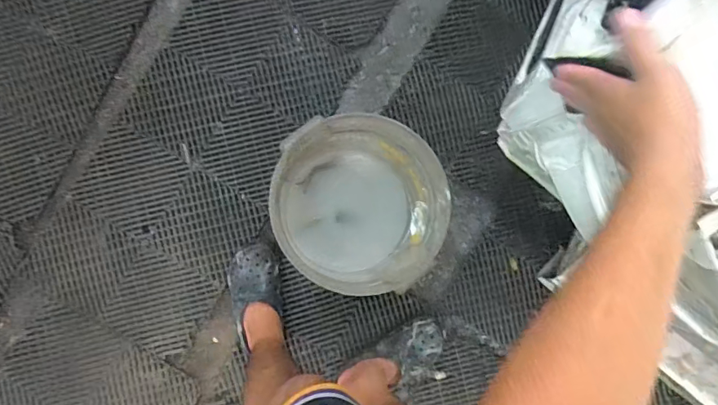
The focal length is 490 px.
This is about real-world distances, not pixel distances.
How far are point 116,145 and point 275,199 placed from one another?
44.6 cm

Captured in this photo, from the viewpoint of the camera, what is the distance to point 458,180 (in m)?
1.140

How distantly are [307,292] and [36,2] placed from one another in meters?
0.823

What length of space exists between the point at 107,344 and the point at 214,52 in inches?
26.63

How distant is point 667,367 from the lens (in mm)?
718

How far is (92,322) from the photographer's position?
3.510 ft

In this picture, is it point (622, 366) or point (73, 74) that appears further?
point (73, 74)

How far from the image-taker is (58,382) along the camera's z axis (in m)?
1.056

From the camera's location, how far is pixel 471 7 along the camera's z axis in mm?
1128

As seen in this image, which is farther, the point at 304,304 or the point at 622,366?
the point at 304,304

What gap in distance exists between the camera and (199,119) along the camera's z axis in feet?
3.506

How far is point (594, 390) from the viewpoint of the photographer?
263mm

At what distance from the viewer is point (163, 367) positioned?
1078 millimetres

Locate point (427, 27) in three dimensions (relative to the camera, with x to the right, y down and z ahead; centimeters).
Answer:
(15.6, -40.1, 112.7)

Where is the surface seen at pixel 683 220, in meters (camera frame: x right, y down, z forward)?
(0.212, 0.012, 0.322)

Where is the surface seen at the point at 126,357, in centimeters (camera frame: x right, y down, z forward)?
(-50.6, 33.6, 107.0)

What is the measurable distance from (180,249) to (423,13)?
760mm

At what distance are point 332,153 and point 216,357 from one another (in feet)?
1.727

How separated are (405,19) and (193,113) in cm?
51.8

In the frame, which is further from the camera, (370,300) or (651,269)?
(370,300)

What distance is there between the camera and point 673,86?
1.142 ft
